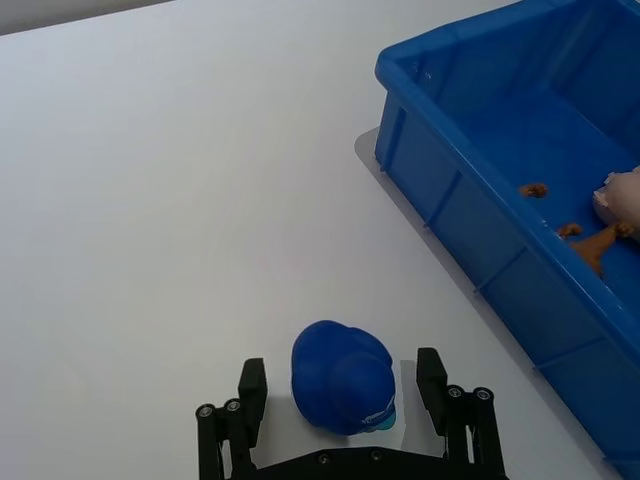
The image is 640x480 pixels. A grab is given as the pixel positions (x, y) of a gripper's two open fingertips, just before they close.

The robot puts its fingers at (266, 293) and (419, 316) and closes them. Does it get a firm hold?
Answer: No

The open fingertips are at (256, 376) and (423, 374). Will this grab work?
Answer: Yes

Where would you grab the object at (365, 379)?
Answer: [[279, 321], [416, 439]]

